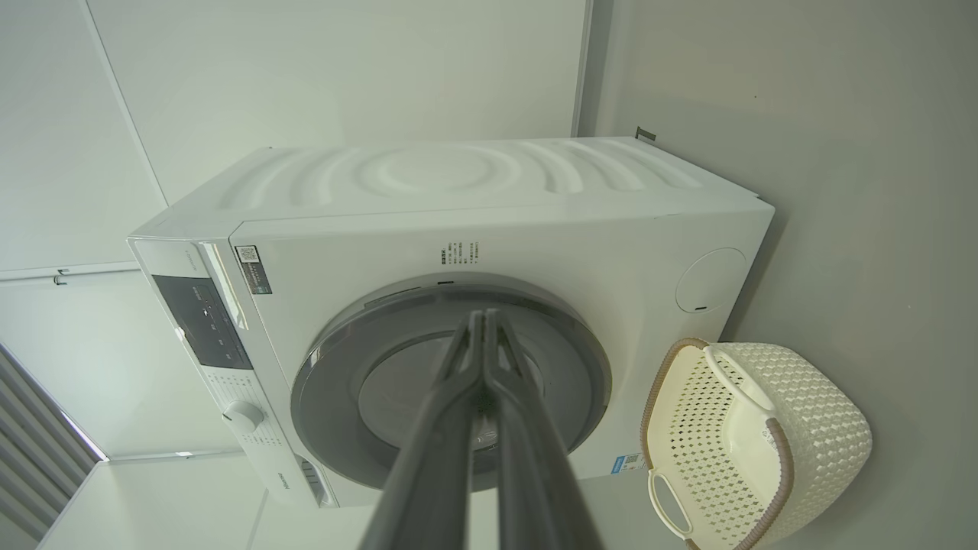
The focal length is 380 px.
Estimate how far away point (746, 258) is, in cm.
52.0
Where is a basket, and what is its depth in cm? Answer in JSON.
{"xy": [755, 432], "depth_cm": 56.6}
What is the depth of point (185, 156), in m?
0.924
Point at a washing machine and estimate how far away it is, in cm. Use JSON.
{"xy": [321, 262], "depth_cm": 42.6}
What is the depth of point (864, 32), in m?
0.383
